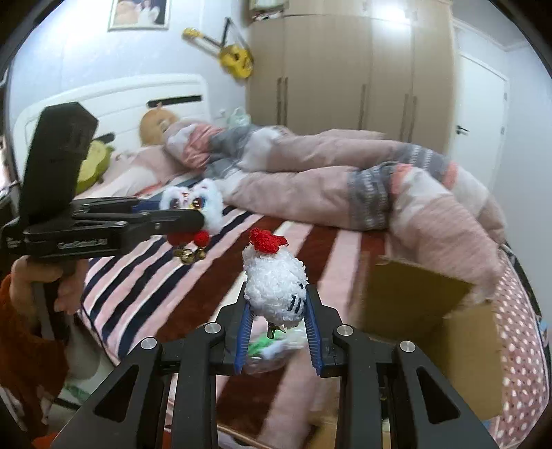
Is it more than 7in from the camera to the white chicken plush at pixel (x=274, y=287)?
no
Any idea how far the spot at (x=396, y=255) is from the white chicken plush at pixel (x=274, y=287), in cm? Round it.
47cm
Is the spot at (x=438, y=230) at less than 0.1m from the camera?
no
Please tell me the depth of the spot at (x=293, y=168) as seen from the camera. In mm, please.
628mm
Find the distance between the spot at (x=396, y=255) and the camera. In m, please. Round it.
0.46m
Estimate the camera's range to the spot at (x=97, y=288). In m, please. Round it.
0.36m
